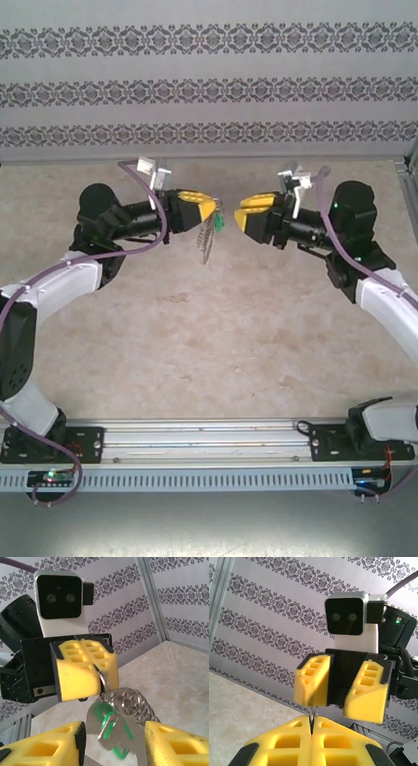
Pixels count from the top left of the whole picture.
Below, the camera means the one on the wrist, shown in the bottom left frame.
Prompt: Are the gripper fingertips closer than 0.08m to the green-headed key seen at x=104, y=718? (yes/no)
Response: Yes

